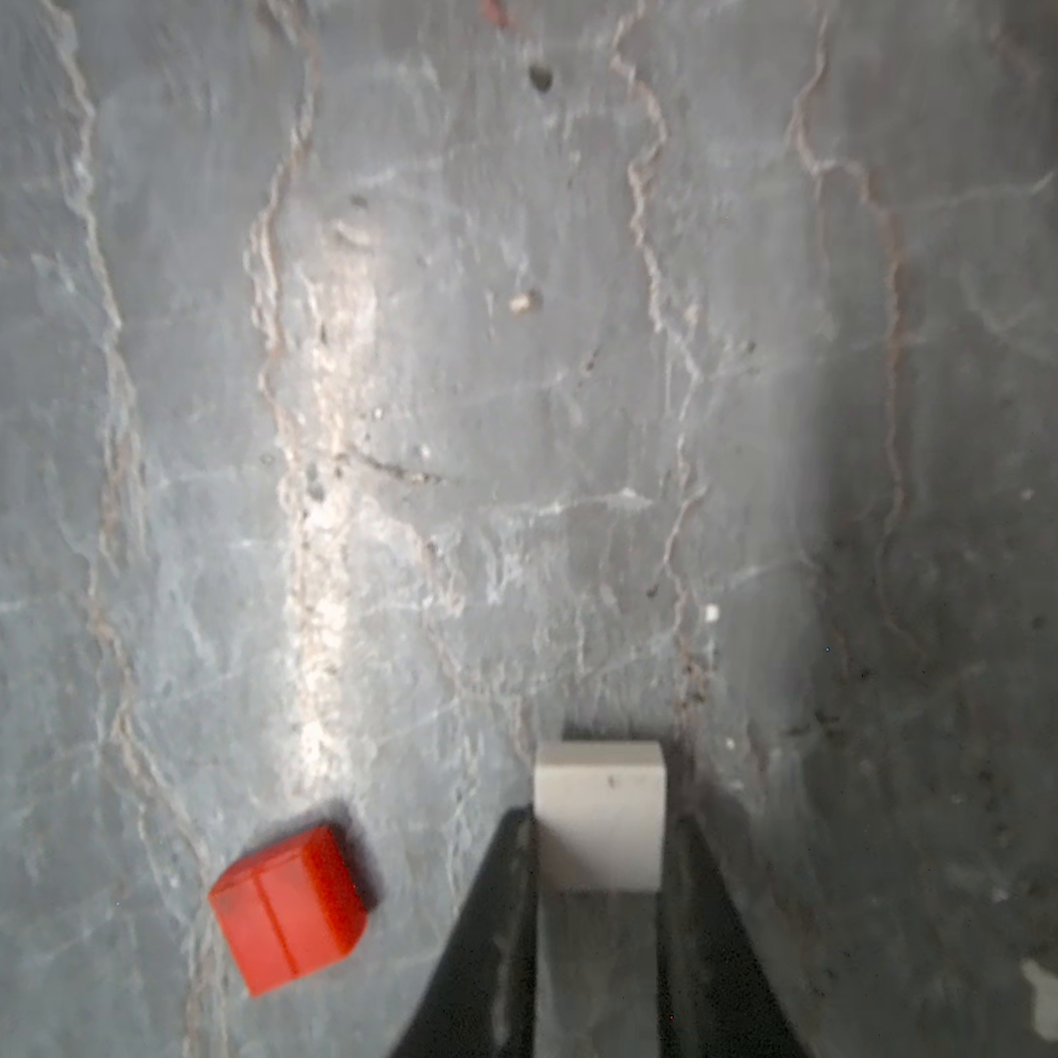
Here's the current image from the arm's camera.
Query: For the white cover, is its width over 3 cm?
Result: No.
